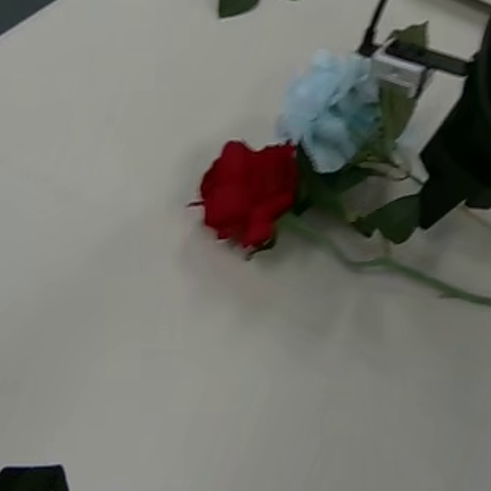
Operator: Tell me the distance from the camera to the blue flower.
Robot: 0.457 m
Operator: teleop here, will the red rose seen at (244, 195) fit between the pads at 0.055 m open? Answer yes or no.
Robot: no
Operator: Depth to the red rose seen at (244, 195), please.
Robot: 0.421 m
